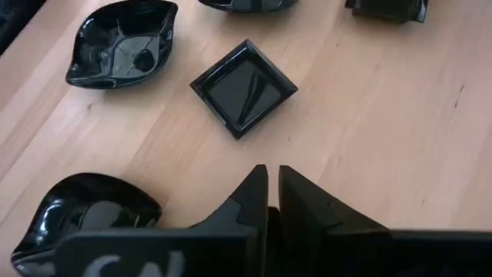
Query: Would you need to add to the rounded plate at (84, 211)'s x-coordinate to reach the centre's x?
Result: yes
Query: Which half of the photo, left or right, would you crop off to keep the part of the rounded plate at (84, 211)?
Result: right
